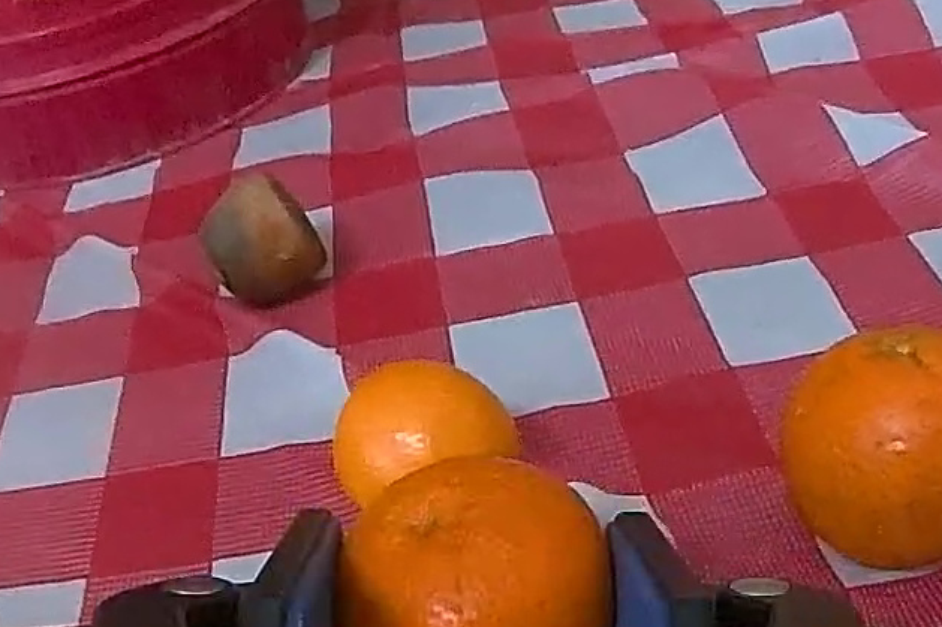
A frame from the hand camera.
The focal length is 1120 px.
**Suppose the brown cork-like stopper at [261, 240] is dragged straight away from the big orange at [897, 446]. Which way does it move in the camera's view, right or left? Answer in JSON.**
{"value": "left"}

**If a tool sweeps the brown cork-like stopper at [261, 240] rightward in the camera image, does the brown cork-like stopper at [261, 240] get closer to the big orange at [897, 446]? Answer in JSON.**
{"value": "yes"}

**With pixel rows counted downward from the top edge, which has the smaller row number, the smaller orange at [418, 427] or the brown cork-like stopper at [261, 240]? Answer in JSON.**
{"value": "the brown cork-like stopper"}

